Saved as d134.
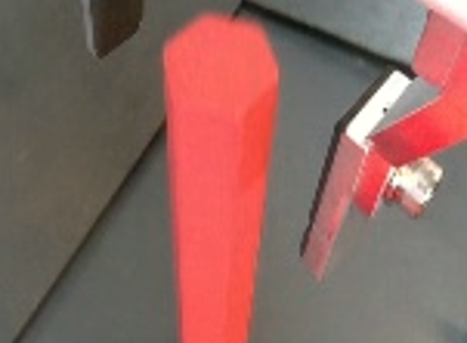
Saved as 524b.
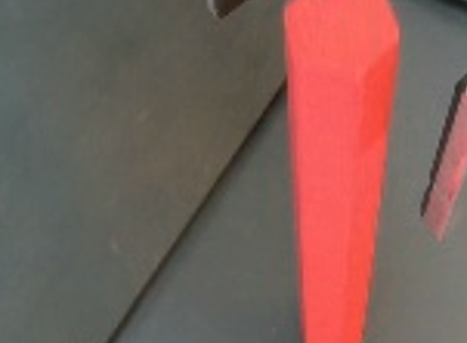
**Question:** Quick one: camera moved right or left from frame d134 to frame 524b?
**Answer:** left

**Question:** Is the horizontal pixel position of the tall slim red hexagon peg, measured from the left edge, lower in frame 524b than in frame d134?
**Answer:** no

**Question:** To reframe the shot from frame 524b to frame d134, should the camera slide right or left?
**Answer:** right

